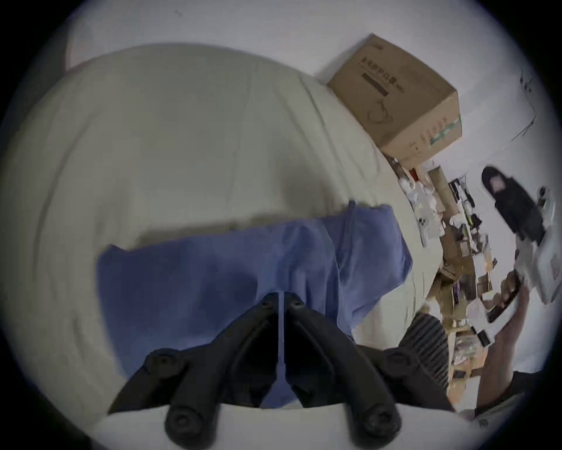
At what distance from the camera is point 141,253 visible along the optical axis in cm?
10.1

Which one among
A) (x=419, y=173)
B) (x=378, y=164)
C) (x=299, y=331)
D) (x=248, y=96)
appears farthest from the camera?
(x=419, y=173)

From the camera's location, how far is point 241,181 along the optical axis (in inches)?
7.14

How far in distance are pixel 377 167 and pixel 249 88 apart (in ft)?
1.40

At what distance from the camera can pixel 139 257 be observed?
9.9 cm

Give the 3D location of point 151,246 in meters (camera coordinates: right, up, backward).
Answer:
(-0.106, -0.017, -0.108)

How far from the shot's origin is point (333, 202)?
0.821ft

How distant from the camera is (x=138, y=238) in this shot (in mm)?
108

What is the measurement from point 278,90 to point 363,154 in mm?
300

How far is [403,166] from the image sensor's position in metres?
0.78

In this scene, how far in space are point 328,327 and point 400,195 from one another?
60.6 cm

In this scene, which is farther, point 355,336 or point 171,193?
point 355,336

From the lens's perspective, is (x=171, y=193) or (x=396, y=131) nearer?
(x=171, y=193)

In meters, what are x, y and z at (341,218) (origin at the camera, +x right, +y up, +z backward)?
(0.080, 0.010, -0.215)

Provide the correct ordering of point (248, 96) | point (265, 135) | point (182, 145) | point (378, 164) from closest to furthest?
point (182, 145), point (265, 135), point (248, 96), point (378, 164)

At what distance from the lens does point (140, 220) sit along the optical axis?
0.373ft

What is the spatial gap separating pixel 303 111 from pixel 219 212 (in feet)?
1.14

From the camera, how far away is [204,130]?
18.3 centimetres

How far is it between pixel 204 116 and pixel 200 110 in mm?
16

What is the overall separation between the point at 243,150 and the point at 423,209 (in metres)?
0.72

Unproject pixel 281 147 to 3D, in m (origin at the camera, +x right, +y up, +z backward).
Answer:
(0.000, 0.123, -0.242)

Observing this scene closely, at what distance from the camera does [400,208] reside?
433mm

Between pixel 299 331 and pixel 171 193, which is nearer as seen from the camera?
pixel 299 331
